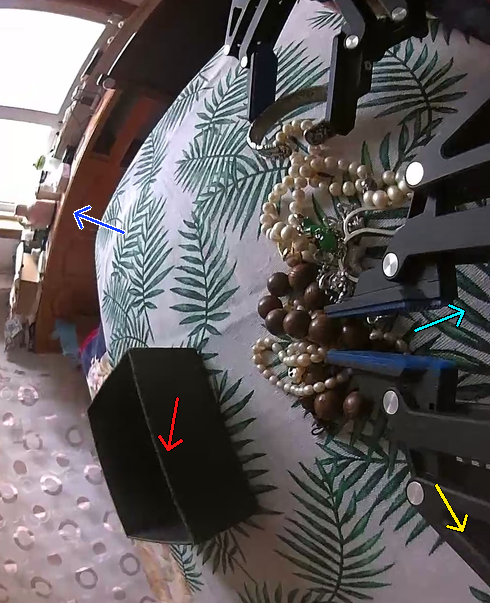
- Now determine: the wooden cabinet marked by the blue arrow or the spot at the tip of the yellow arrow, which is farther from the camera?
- The wooden cabinet marked by the blue arrow
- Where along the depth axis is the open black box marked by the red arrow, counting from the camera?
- 0.151 m
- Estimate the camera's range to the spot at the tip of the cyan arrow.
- 0.101 m
